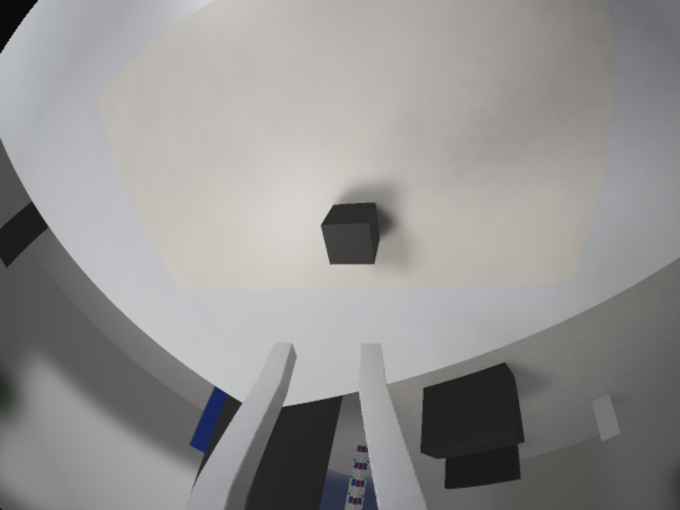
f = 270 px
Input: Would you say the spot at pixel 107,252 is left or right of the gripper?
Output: left
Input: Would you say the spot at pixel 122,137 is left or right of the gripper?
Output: left
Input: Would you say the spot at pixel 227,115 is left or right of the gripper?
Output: left
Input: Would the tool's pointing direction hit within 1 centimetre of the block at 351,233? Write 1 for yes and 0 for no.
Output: 0
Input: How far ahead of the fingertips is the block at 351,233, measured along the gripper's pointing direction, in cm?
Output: 7.2 centimetres
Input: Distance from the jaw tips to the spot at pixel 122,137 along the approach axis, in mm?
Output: 119 millimetres
